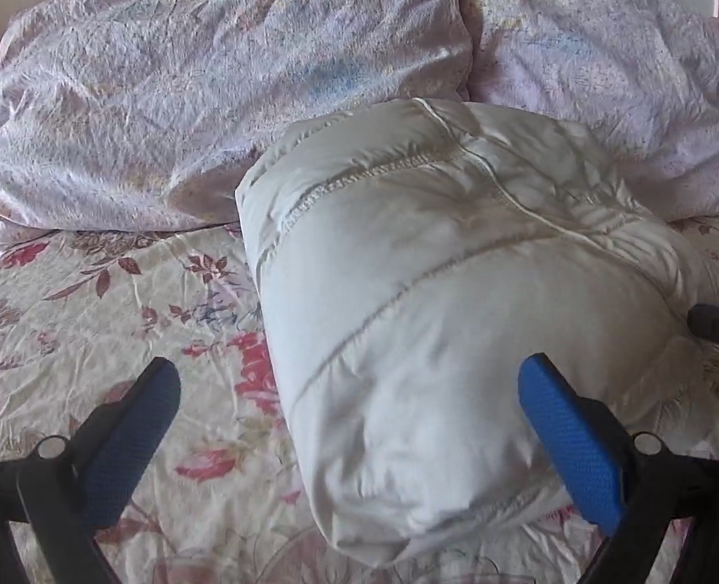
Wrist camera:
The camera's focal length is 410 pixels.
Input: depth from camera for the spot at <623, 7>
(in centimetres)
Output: I'd estimate 32.8cm.
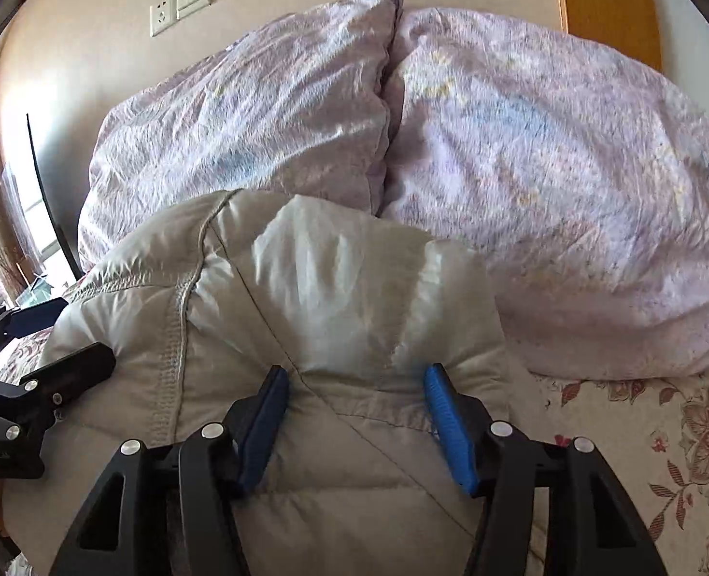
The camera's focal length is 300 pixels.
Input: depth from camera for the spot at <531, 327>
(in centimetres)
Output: I'd estimate 21.6cm.
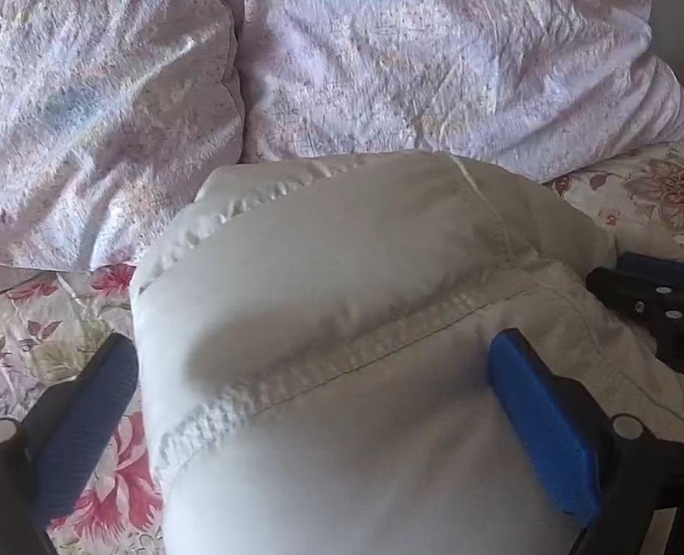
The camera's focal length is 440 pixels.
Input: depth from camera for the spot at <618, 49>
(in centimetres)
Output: I'd estimate 36.6cm.
